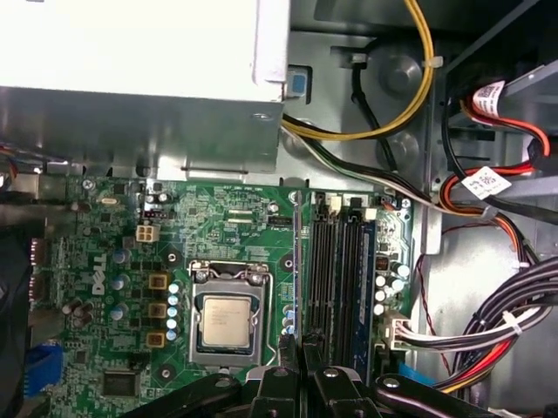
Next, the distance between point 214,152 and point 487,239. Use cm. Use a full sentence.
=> The 3D distance between point 214,152 and point 487,239 comes to 20.2 centimetres.
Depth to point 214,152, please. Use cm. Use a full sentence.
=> The estimated depth of point 214,152 from the camera is 16.3 centimetres.
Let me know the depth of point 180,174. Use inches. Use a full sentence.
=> The z-distance from the camera to point 180,174 is 9.0 inches.
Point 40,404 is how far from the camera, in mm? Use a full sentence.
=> Point 40,404 lies at roughly 212 millimetres from the camera.
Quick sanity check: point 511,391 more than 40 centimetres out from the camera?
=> no
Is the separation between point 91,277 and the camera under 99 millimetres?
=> no
